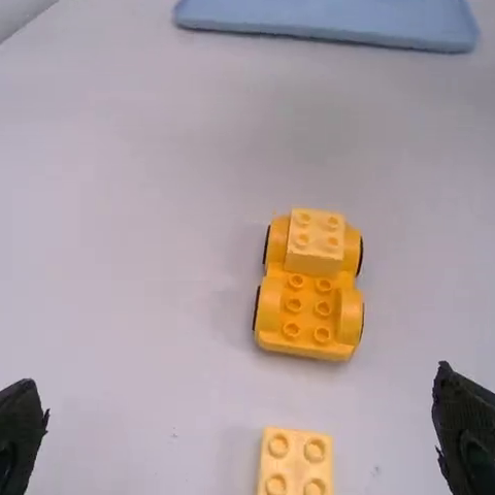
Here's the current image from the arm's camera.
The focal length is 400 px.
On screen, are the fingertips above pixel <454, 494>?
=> yes
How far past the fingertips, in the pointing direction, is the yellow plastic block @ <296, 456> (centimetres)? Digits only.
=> 4.9
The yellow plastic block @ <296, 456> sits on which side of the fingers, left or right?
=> right
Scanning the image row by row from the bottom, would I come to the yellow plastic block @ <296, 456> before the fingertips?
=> yes
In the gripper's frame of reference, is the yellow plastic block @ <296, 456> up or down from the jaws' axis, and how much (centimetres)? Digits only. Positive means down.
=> 8.6
